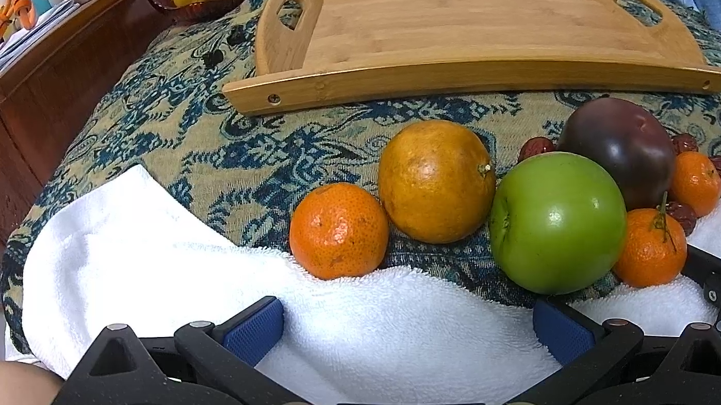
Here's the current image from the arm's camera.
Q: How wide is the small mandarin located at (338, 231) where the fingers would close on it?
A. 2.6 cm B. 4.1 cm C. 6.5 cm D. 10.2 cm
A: B.
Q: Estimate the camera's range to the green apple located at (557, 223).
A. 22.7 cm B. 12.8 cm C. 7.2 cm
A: B.
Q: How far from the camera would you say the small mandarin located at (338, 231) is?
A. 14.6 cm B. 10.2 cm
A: A.
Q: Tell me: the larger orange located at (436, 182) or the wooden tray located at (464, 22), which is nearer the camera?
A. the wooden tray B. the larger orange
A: B.
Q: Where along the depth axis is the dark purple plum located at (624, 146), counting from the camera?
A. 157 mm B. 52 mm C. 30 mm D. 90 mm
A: A.
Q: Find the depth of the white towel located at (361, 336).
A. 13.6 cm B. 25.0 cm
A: A.
